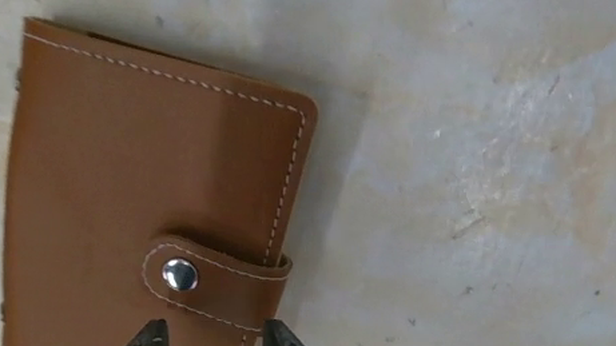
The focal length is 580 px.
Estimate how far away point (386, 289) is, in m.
0.166
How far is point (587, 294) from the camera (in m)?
0.156
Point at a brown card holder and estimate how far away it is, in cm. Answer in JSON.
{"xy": [162, 142], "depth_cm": 14.4}
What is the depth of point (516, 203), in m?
0.150
